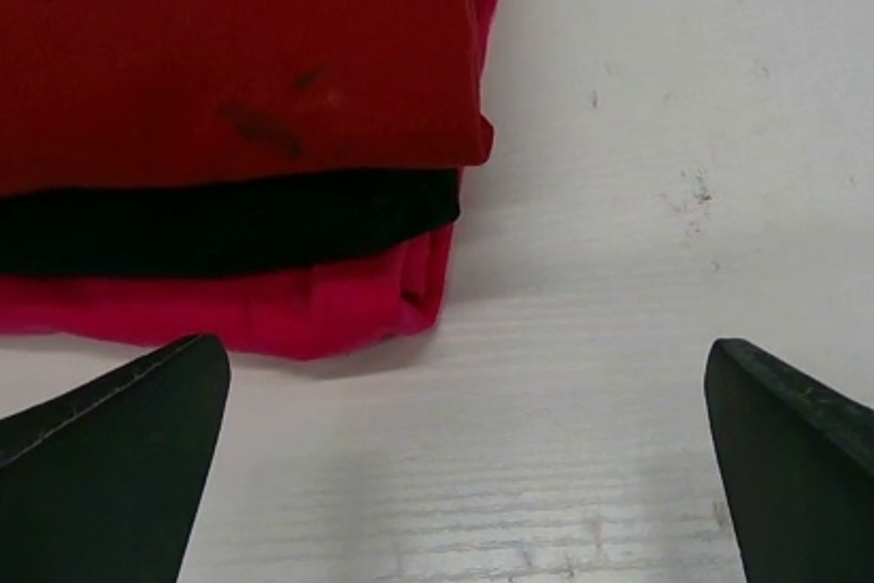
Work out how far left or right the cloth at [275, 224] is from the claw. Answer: 4cm left
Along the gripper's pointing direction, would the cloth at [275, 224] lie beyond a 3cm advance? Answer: yes
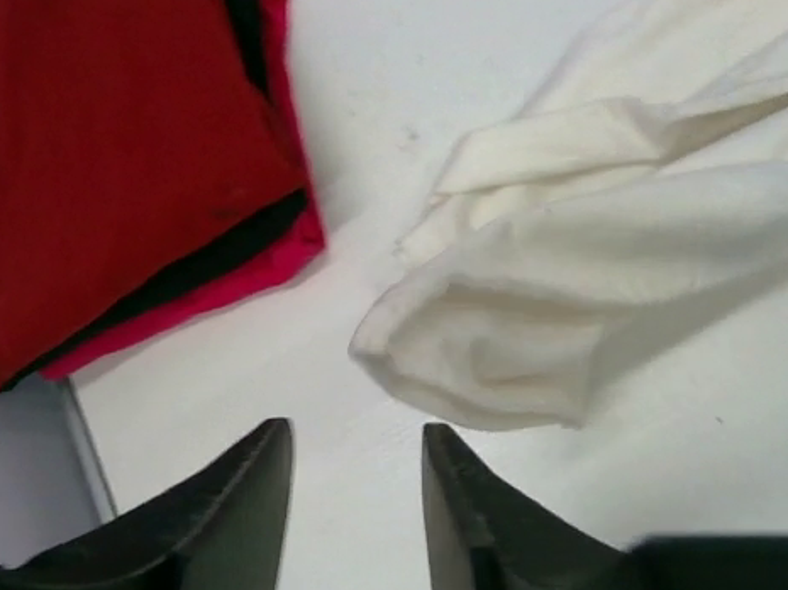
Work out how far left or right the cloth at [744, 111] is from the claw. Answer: 18cm right
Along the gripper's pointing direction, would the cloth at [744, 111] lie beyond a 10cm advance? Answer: yes
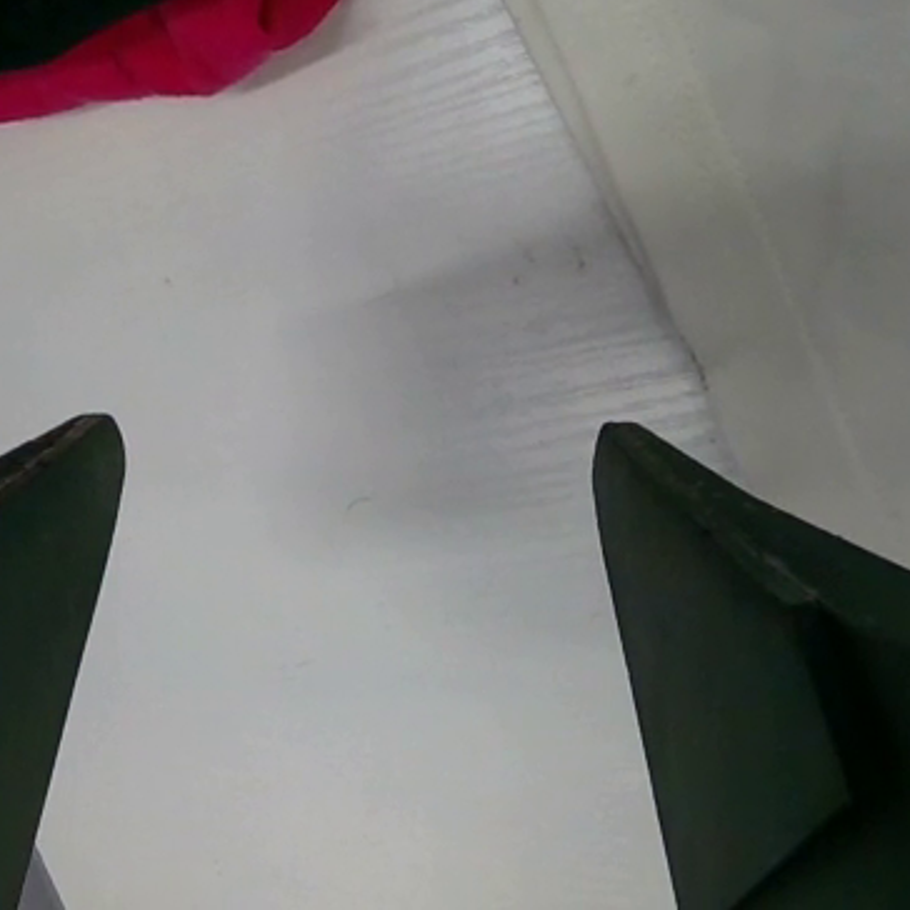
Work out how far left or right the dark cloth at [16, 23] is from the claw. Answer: 6cm left
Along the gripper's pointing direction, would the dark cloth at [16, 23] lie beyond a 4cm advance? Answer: yes
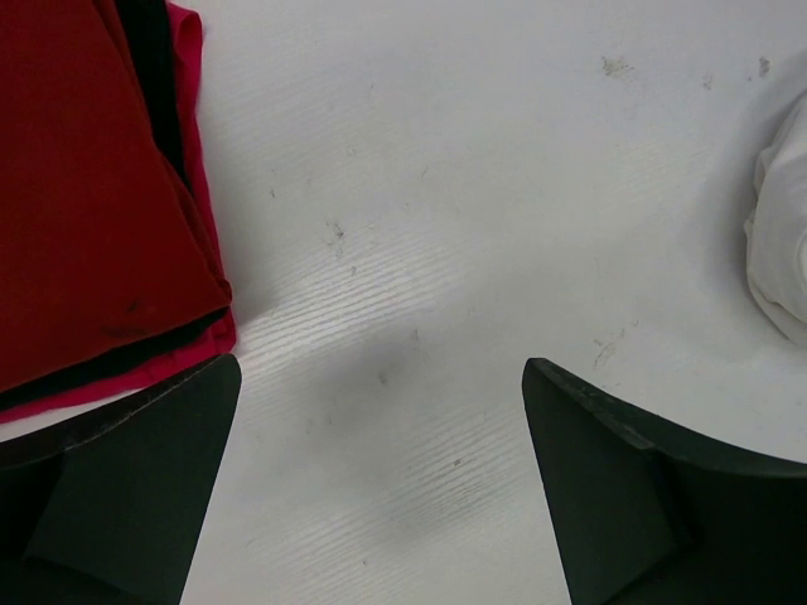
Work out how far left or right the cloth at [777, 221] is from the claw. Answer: 20cm right
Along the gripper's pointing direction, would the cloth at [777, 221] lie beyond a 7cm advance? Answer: yes
